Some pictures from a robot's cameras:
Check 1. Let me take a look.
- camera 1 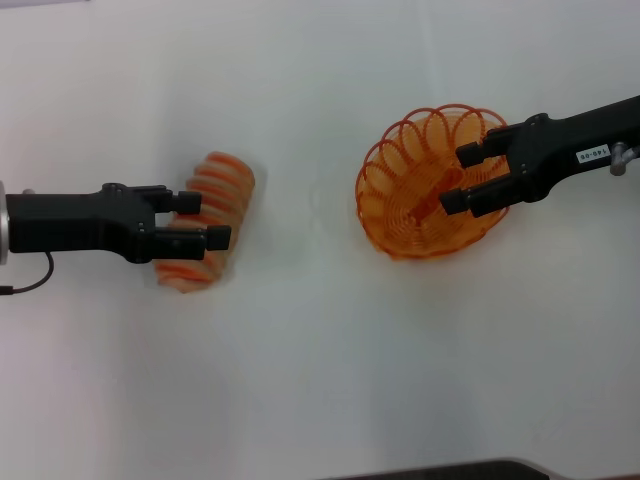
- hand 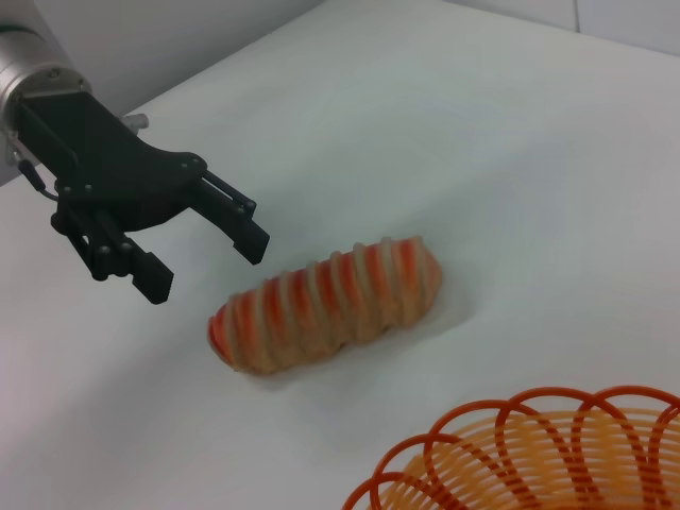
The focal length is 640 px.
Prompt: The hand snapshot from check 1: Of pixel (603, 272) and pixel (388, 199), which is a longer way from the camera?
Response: The farther one is pixel (388, 199).

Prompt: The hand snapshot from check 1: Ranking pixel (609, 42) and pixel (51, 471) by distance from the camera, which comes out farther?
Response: Pixel (609, 42) is the more distant one.

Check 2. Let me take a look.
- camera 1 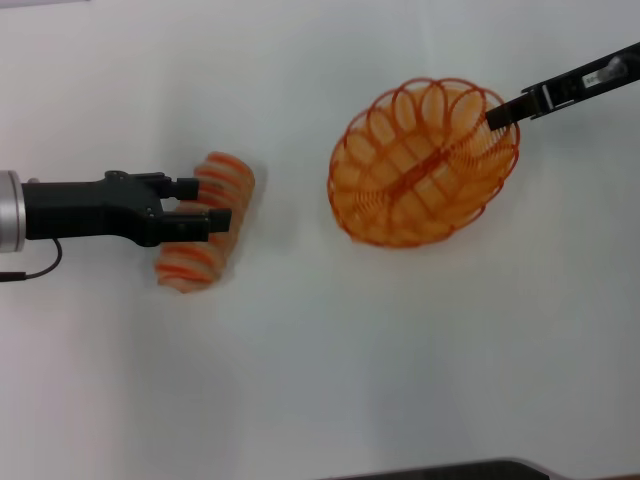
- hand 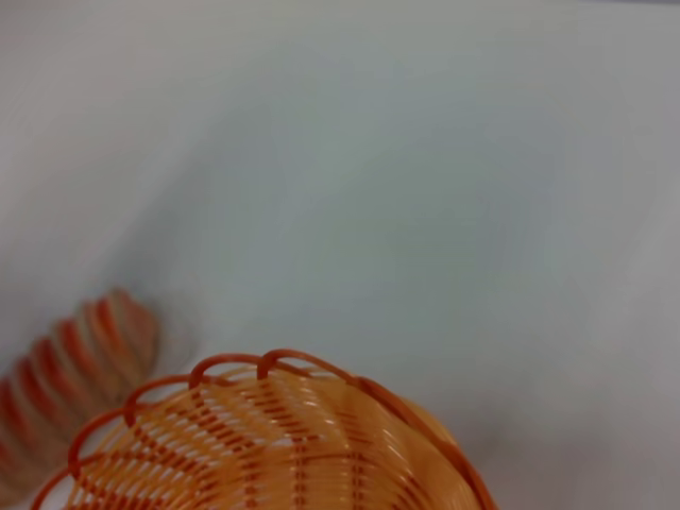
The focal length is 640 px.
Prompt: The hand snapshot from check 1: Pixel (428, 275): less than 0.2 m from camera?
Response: nope

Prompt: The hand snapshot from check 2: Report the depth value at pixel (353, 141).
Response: It's 0.385 m away.

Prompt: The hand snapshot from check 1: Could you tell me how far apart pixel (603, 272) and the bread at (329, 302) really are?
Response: Straight line: 0.155 m.

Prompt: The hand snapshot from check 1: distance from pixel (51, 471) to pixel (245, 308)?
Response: Straight line: 0.158 m.

